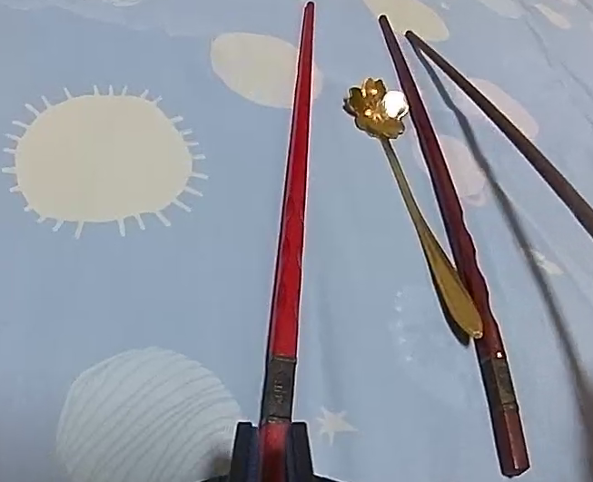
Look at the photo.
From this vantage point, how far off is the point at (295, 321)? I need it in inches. 6.4
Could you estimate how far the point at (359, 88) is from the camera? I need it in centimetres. 22.7
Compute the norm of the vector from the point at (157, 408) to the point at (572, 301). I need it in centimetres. 16.5
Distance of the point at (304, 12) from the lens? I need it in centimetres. 27.1
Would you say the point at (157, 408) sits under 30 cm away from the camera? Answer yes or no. Yes
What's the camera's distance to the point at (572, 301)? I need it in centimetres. 20.6
